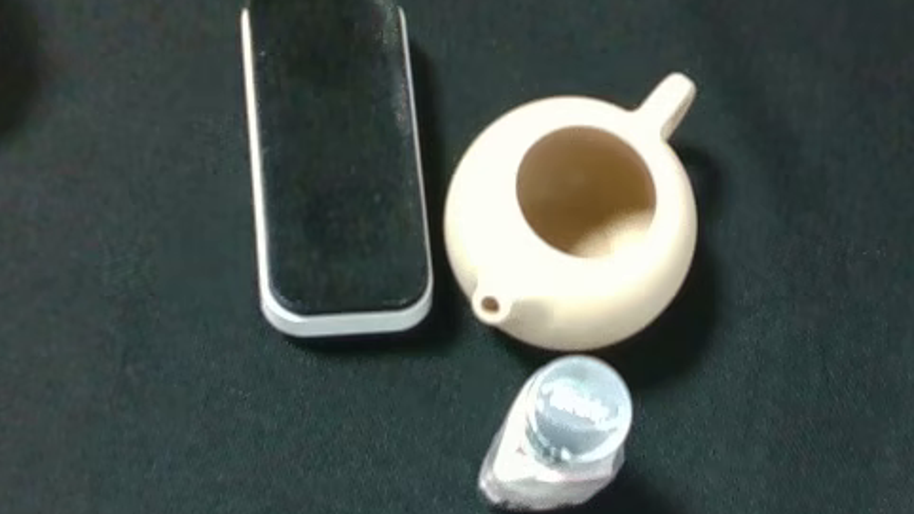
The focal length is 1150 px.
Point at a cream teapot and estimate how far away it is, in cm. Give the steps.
Pixel: (575, 220)
Opposite edges: (444, 215), (694, 211)
Span in the image = √((694 - 444)² + (215 - 211)²) = 250 px
Physical span ≈ 8.6 cm
Depth = focal length · physical span / span in the image = 1150 · 8.6 / 250 = 39.6 cm
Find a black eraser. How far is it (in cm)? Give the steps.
Pixel: (336, 158)
Opposite edges: (251, 163), (419, 151)
Span in the image = √((419 - 251)² + (163 - 151)²) = 168 px
Physical span ≈ 5.9 cm
Depth = focal length · physical span / span in the image = 1150 · 5.9 / 168 = 40.4 cm
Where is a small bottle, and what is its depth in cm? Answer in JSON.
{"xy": [562, 429], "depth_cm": 33.6}
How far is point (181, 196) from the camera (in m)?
0.420
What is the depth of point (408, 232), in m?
0.403
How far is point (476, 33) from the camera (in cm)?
46.0
